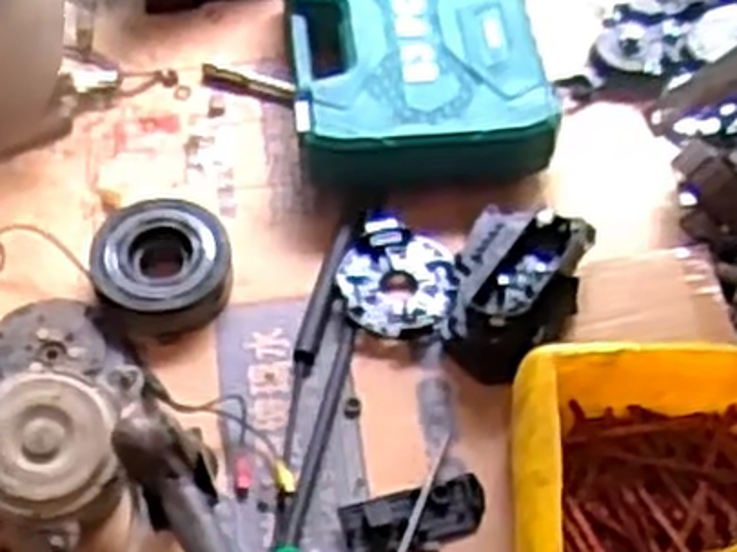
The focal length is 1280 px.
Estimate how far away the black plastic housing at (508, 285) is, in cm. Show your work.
Edge pixels: (539, 209), (491, 384)
Real span ≈ 12.4 cm
Span in pixels = sqrt((539 - 491)^2 + (384 - 209)^2) = 181 px
Depth = focal length * real span / span in pixels = 1280 * 12.4 / 181 = 87.7 cm
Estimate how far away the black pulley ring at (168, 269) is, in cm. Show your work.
Edge pixels: (87, 268), (232, 268)
Real span ≈ 10.7 cm
Span in pixels = 232 - 87 = 145 px
Depth = focal length * real span / span in pixels = 1280 * 10.7 / 145 = 94.5 cm
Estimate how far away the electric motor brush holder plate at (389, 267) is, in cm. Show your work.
Edge pixels: (344, 250), (447, 314)
Real span ≈ 8.7 cm
Span in pixels = sqrt((447 - 344)^2 + (314 - 250)^2) = 121 px
Depth = focal length * real span / span in pixels = 1280 * 8.7 / 121 = 92.0 cm
